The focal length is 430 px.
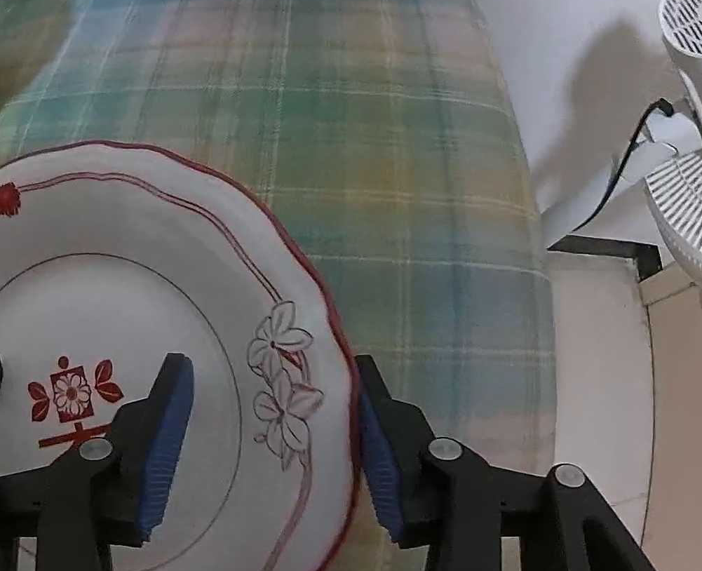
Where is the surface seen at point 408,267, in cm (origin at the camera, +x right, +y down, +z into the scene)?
(2.0, -0.6, 15.3)

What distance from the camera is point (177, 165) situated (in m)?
0.117

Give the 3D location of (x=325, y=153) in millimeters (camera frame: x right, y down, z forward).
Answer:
(-9, -51, 162)

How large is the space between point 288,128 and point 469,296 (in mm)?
95

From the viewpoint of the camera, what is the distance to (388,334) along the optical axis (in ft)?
0.476

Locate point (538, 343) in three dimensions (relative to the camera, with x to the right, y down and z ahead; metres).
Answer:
(0.071, 0.022, 0.151)

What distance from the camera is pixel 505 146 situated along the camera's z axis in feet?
0.568

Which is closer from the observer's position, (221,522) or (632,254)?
(221,522)

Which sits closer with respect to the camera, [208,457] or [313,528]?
[313,528]

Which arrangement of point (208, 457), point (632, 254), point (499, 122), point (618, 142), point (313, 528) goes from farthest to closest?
point (632, 254) → point (618, 142) → point (499, 122) → point (208, 457) → point (313, 528)

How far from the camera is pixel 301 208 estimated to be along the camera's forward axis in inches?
6.08

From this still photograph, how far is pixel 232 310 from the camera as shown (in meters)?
0.121

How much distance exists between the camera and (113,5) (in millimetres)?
181

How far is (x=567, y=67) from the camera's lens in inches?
16.72

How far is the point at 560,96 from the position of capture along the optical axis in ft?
1.555

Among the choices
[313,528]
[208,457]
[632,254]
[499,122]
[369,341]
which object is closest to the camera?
[313,528]

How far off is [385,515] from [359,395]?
32 mm

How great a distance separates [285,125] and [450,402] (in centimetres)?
12.2

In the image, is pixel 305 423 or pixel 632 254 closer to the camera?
pixel 305 423

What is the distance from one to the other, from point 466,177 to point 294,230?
72 millimetres

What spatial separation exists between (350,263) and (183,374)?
70mm

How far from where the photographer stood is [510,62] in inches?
16.92
